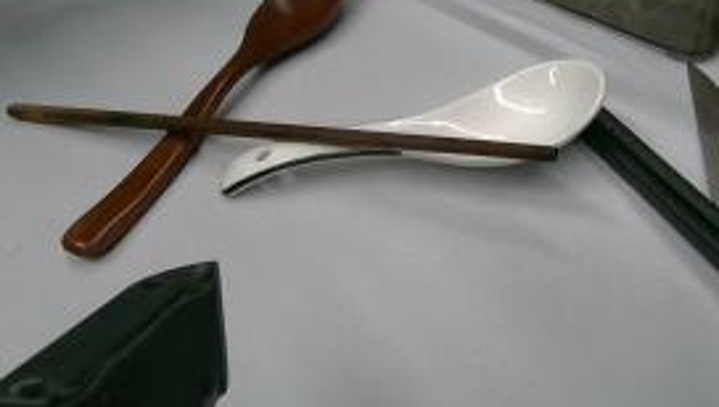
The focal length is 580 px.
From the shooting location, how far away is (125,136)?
0.843 feet

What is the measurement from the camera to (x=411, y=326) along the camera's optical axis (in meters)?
0.156

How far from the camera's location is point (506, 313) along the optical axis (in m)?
0.151

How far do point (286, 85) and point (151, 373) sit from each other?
0.653ft

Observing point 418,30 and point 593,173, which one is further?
point 418,30

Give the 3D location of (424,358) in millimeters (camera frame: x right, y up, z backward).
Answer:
(17, -41, -148)

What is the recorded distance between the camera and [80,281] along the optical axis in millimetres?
201

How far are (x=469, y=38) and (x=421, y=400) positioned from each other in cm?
16.5

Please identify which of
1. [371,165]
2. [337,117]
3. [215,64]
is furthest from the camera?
[215,64]

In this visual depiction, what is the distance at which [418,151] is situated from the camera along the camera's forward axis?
7.37 inches

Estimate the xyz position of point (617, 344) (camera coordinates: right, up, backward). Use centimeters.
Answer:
(6.5, -3.5, -13.6)

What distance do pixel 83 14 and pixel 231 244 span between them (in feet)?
0.762

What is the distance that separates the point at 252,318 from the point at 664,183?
0.128 metres

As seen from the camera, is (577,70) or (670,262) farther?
(577,70)

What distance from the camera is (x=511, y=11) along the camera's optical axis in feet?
0.837

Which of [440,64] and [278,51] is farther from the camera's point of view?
[278,51]

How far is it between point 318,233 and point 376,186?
0.086 ft

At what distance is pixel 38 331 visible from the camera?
0.189 meters

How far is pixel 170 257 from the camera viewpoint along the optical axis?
0.198 metres

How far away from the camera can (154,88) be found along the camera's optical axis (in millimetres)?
279

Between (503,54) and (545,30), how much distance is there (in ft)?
0.076

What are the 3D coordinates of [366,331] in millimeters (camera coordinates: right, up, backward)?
(2, -36, -158)

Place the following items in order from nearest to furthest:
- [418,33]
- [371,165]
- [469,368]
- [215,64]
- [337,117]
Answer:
[469,368] < [371,165] < [337,117] < [418,33] < [215,64]
